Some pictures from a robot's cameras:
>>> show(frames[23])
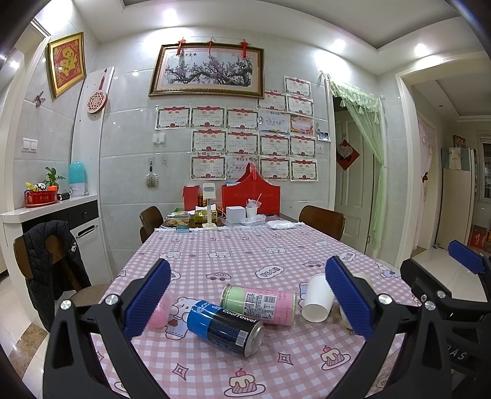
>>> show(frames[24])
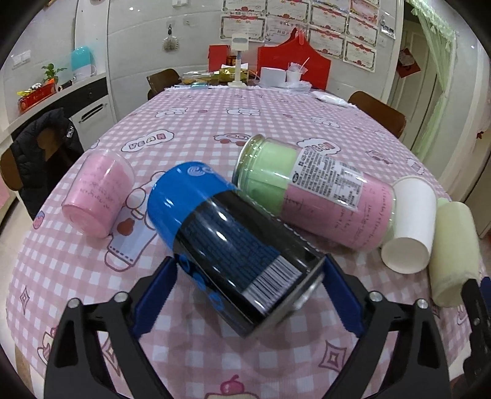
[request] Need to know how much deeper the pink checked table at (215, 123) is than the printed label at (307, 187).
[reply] 21.6 cm
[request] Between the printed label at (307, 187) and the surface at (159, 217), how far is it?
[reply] 10.3 cm
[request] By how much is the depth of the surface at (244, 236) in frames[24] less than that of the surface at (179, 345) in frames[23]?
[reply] 15.0 cm
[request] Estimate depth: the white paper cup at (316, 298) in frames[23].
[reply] 30.9 cm
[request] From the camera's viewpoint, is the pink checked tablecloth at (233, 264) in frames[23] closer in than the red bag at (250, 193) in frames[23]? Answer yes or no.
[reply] yes
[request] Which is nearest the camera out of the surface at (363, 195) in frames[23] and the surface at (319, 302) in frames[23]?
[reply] the surface at (319, 302) in frames[23]
